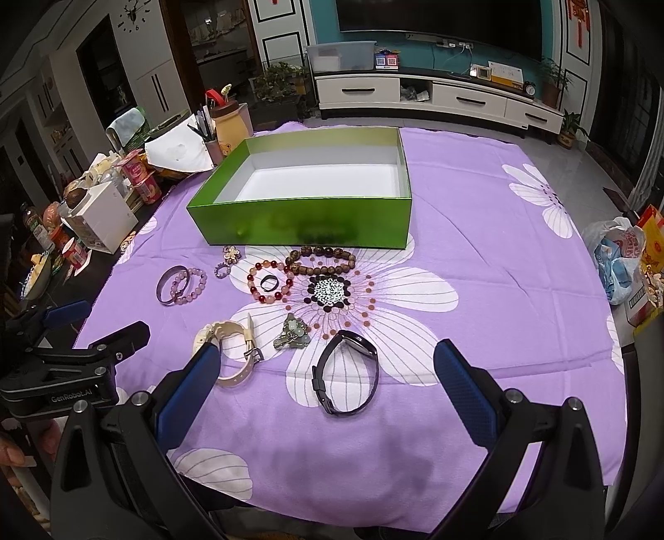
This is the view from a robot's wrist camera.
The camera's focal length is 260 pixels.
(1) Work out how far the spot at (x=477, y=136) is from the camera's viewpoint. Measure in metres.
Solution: Roughly 0.486m from the viewpoint.
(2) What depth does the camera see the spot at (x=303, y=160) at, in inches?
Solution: I'd estimate 17.0in.
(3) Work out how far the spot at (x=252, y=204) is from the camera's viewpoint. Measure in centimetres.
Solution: The depth is 27.2cm.
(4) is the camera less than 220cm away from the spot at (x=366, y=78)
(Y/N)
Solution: Y.
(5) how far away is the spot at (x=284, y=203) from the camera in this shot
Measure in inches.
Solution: Close to 10.4in.
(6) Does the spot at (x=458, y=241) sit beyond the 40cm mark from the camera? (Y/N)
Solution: N.
